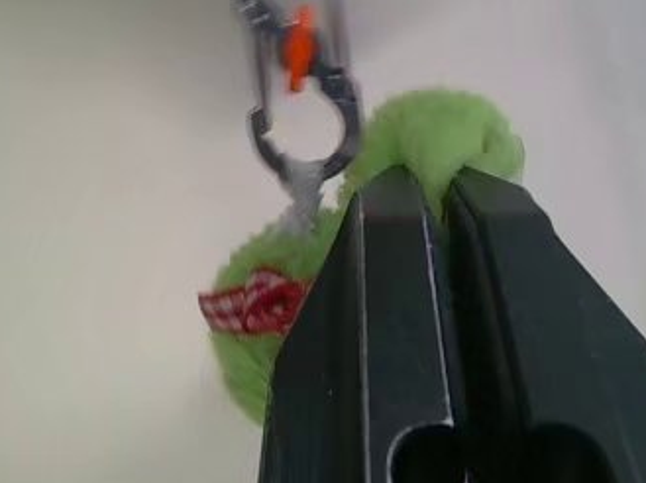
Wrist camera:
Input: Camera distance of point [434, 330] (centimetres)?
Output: 6.6 cm
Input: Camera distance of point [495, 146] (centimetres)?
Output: 9.9 cm
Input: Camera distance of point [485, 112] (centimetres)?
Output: 9.9 cm
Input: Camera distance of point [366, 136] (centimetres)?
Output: 10.8 cm
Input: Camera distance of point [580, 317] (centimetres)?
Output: 6.7 cm
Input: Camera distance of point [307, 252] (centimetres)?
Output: 11.3 cm
